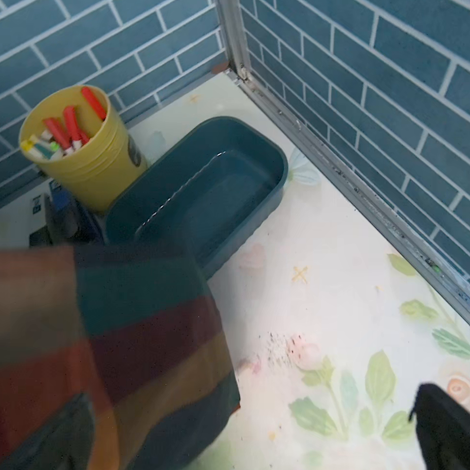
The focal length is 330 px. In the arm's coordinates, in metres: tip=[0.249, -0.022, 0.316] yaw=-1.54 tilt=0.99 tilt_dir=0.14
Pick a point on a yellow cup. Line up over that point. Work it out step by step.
Yellow cup: at (84, 158)
Spot straight below the gripper: (296, 411)
Error right in the picture ≈ -0.232 m
Error up in the picture ≈ 0.247 m
Picture right, in the arm's axes = (cos(yaw), sin(yaw)) = (cos(-1.54), sin(-1.54)) = (0.031, -1.000)
Picture up, in the arm's axes = (-sin(yaw), cos(yaw)) = (1.000, 0.031)
Move = error right × picture right + error up × picture up = -0.232 × (0.031, -1.000) + 0.247 × (1.000, 0.031) = (0.240, 0.240) m
Target = tip + move = (0.249, -0.022) + (0.240, 0.240) = (0.489, 0.218) m
Distance to move = √(0.240² + 0.240²) = 0.339 m
Lined up already (within 0.02 m)? 0.339 ≥ 0.02, so no
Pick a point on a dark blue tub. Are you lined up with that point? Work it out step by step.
Dark blue tub: at (206, 193)
Spot straight below the gripper: (296, 411)
Error right in the picture ≈ -0.121 m
Error up in the picture ≈ 0.279 m
Picture right, in the arm's axes = (cos(yaw), sin(yaw)) = (cos(-1.54), sin(-1.54)) = (0.031, -1.000)
Picture up, in the arm's axes = (-sin(yaw), cos(yaw)) = (1.000, 0.031)
Move = error right × picture right + error up × picture up = -0.121 × (0.031, -1.000) + 0.279 × (1.000, 0.031) = (0.275, 0.130) m
Target = tip + move = (0.249, -0.022) + (0.275, 0.130) = (0.524, 0.108) m
Distance to move = √(0.275² + 0.130²) = 0.304 m
Lined up (within 0.02 m)? 0.304 ≥ 0.02, so no
